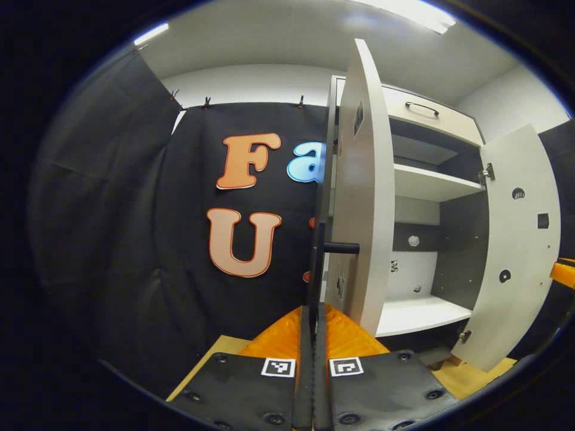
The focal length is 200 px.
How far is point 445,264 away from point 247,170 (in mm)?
274

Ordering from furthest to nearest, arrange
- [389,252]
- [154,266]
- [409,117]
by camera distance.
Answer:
[154,266], [409,117], [389,252]

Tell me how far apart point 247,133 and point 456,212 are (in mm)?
283

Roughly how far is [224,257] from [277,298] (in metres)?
0.085

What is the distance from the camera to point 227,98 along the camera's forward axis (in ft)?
0.796

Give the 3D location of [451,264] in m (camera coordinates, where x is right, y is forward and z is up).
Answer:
(0.181, 0.148, -0.063)

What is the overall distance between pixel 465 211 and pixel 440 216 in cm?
4.2

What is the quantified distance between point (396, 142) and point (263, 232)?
0.184m

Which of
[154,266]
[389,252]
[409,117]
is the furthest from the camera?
[154,266]

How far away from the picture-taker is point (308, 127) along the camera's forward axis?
24.2 cm

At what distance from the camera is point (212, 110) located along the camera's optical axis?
238 mm

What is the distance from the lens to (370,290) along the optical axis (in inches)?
3.26

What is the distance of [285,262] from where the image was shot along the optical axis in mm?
217

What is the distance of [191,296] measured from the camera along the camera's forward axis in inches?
8.27

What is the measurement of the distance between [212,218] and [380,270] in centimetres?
19.6

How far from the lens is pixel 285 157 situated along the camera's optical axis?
234 millimetres

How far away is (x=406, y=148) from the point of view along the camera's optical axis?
0.165m

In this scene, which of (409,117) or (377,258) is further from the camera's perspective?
(409,117)

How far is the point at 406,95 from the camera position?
0.389ft

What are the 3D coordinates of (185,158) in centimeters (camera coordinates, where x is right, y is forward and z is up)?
(-14.1, 22.4, 8.6)

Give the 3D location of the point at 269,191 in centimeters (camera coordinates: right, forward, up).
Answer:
(-2.2, 22.7, 3.3)

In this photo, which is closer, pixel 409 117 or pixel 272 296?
pixel 409 117

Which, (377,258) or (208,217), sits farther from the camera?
(208,217)
